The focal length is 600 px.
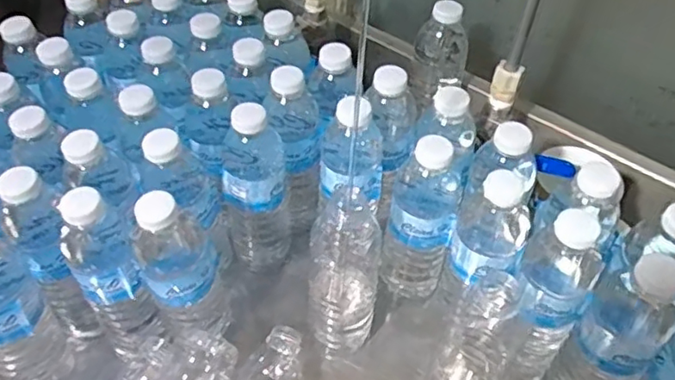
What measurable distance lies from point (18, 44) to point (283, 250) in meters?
0.353

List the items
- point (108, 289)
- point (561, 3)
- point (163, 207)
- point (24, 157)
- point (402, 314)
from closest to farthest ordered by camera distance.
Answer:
point (163, 207) → point (108, 289) → point (24, 157) → point (402, 314) → point (561, 3)

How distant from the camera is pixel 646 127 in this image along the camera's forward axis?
69.5 cm

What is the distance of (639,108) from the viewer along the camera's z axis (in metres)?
0.692

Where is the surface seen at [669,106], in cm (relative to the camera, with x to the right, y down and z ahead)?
(37.1, -9.4, 67.4)

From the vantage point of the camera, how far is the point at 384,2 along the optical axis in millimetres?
861

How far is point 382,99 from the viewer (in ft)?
1.898

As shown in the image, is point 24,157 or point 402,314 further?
point 402,314

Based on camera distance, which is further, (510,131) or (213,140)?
(213,140)

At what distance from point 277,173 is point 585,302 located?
29.0 centimetres

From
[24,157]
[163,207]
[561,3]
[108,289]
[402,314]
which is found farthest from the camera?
[561,3]

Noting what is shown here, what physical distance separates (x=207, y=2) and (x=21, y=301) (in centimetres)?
38.9

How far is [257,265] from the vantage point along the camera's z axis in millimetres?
666

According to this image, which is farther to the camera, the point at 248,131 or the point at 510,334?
the point at 510,334

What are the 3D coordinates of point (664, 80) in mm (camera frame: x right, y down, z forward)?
(364, -122, 669)

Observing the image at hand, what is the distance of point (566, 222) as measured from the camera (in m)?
0.462

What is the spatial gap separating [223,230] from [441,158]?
25.7cm

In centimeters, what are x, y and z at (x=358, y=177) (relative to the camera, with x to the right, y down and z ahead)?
(2.0, -1.2, 56.4)

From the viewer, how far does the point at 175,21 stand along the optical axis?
0.674 meters

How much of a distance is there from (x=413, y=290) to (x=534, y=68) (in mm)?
324

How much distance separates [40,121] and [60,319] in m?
0.198

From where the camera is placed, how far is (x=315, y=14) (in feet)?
2.283

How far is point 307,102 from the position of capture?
590mm
